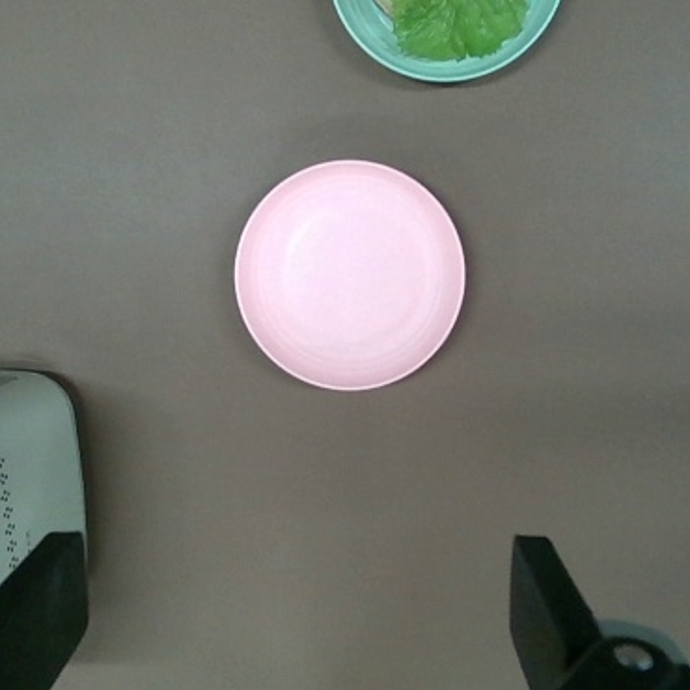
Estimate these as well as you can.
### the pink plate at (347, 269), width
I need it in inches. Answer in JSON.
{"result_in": 7.8}

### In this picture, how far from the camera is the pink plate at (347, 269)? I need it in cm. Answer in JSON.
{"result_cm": 64.4}

